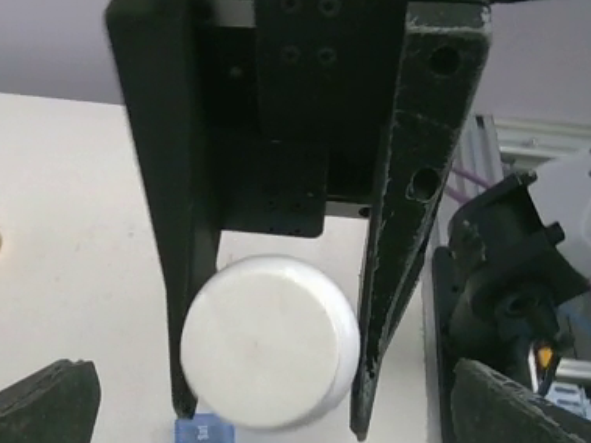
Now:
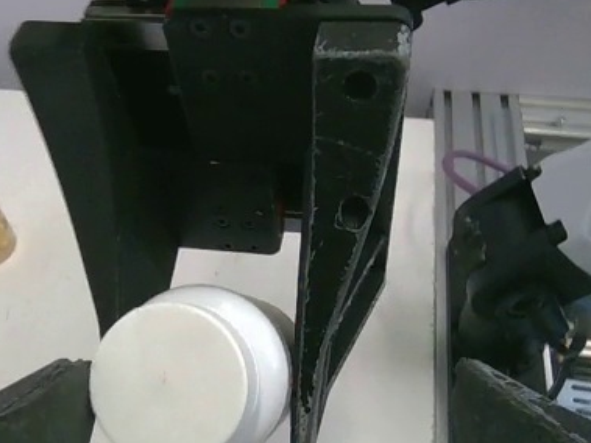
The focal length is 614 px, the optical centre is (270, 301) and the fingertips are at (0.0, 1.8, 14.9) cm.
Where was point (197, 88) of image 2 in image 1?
[275, 64]
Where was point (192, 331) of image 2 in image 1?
[284, 297]
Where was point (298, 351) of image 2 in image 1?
[365, 319]
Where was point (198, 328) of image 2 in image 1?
[290, 294]
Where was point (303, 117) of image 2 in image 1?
[378, 94]
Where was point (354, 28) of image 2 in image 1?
[441, 8]
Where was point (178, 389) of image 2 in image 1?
[270, 353]
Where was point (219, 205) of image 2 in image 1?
[270, 186]
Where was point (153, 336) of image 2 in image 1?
[246, 303]
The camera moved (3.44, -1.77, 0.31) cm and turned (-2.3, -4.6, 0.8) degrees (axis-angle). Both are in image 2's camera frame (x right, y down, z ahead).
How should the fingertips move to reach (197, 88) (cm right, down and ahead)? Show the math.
Same point in image 1: (275, 64)
Lens distortion: small
With the camera's turn undone = (275, 64) rotated by (2.3, 4.6, -0.8) degrees = (321, 34)
Disparity in x = 321 - 197 = 124 px
Pixels from centre = 321 - 270 = 51 px
Depth = (focal length · move right - pixels from centre · move ahead) / disparity = (614 · 3.44 - 51 · 0.31) / 124 = (2112.16 - 15.81) / 124 = 2096.35 / 124 = 16.9 cm
Right of the camera = (x - centre x) · depth / focal length = (197 - 270) · 16.9 / 614 = -2.0 cm
Down from the camera = (y - centre y) · depth / focal length = (88 - 301) · 16.9 / 614 = -5.9 cm
From the fingertips = (right, down, depth) - fingertips = (-2.0, -5.9, 16.9) - (0.0, 1.8, 14.9) = (-2.0, -7.7, 2.0) cm
Would closing now pinch that exact spot? no
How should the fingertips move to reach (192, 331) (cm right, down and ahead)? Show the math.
Same point in image 1: (284, 297)
Lens distortion: small
With the camera's turn undone = (284, 297) rotated by (2.3, 4.6, -0.8) degrees = (333, 272)
Disparity in x = 333 - 192 = 141 px
Pixels from centre = 333 - 270 = 63 px
Depth = (focal length · move right - pixels from centre · move ahead) / disparity = (614 · 3.44 - 63 · 0.31) / 141 = (2112.16 - 19.53) / 141 = 2092.63 / 141 = 14.8 cm
Right of the camera = (x - centre x) · depth / focal length = (192 - 270) · 14.8 / 614 = -1.9 cm
Down from the camera = (y - centre y) · depth / focal length = (331 - 301) · 14.8 / 614 = 0.7 cm
From the fingertips = (right, down, depth) - fingertips = (-1.9, 0.7, 14.8) - (0.0, 1.8, 14.9) = (-1.9, -1.1, -0.1) cm
Would closing now pinch that exact spot? maybe
